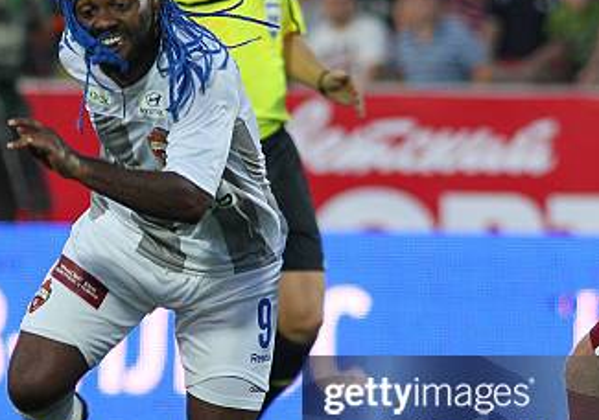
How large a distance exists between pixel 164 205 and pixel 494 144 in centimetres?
1910

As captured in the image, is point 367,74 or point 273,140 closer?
point 273,140

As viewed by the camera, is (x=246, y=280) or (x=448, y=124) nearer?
(x=246, y=280)

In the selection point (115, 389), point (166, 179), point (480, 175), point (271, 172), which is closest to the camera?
point (166, 179)

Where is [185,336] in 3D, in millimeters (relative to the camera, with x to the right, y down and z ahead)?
(-385, 425, 15936)

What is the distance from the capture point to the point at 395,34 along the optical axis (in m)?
35.4

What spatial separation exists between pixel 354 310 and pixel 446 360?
1.20m

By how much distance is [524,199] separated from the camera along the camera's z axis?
33.4 meters

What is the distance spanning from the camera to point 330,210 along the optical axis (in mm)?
33515

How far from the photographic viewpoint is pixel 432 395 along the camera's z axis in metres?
22.4

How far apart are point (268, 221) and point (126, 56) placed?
0.98 metres

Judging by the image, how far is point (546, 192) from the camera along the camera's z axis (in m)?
33.4

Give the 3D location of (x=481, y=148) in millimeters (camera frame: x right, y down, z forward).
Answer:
(1286, -435, 33419)

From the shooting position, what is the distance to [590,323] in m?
25.1

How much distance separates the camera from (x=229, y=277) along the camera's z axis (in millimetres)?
15763

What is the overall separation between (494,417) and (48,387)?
18.8ft

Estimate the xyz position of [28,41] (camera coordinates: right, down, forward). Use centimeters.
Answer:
(-197, -123, 3443)

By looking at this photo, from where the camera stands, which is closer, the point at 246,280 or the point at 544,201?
the point at 246,280

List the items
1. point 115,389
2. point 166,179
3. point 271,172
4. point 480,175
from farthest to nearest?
point 480,175, point 115,389, point 271,172, point 166,179

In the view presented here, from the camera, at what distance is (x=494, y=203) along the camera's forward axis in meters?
33.4

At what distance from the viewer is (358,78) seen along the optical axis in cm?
3457

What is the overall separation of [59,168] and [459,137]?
66.3 ft

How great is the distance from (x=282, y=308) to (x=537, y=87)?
13.9 m
